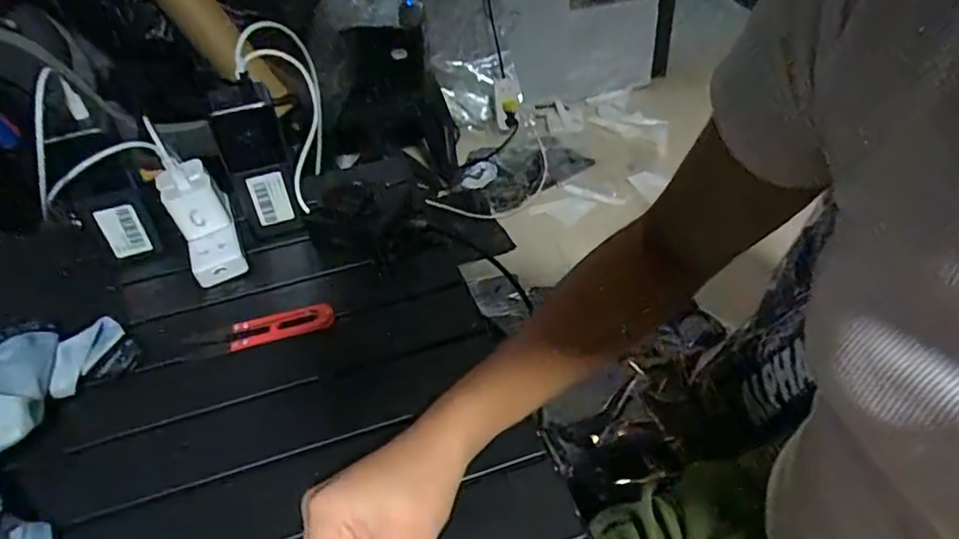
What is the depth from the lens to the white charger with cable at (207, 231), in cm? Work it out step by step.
Opposite edges: (174, 162), (226, 281)
True size parallel to the image plane ≈ 11.4 cm
Size in the image = sqrt((226 - 174)^2 + (281 - 162)^2) = 130 px
Focal length ≈ 610 px
Distance from the camera = focal length * true size / size in the image = 610 * 11.4 / 130 = 53.5 cm
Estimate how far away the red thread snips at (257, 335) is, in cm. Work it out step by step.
Opposite edges: (184, 352), (334, 315)
True size parallel to the image plane ≈ 12.1 cm
Size in the image = sqrt((334 - 184)^2 + (352 - 315)^2) = 154 px
Distance from the camera = focal length * true size / size in the image = 610 * 12.1 / 154 = 47.9 cm
